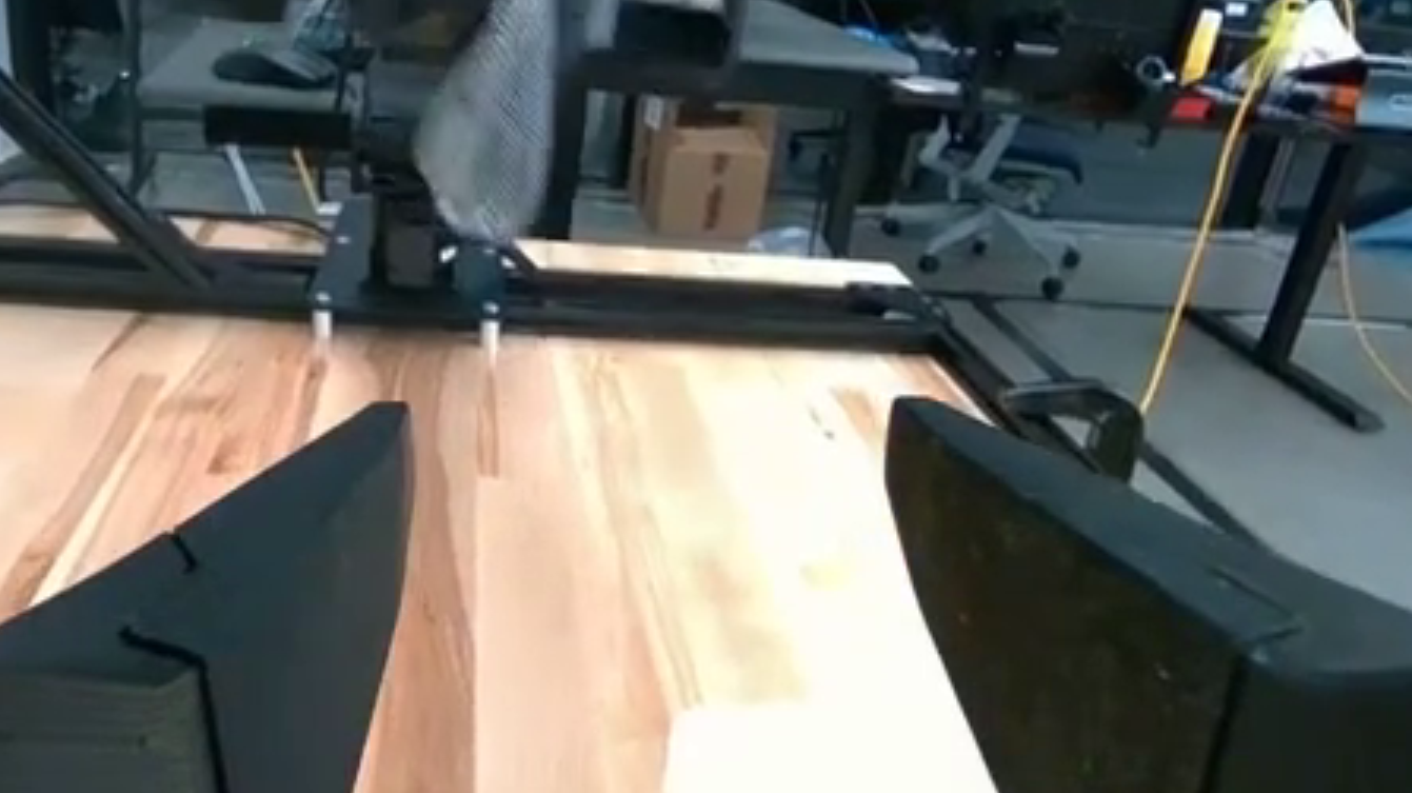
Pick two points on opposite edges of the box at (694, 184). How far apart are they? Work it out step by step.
Actual span: about 40.2 cm
Endpoints: (645, 184), (766, 184)
Span in the image = 766 - 645 = 121 px
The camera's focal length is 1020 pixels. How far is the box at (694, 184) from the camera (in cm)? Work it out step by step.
Distance = focal length * actual span / span in the image = 1020 * 40.2 / 121 = 338.9 cm
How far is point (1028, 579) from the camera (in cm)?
7.9
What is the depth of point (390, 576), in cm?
9.4
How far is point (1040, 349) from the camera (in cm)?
286.9
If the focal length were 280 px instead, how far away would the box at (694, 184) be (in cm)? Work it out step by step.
Distance = focal length * actual span / span in the image = 280 * 40.2 / 121 = 93.0 cm
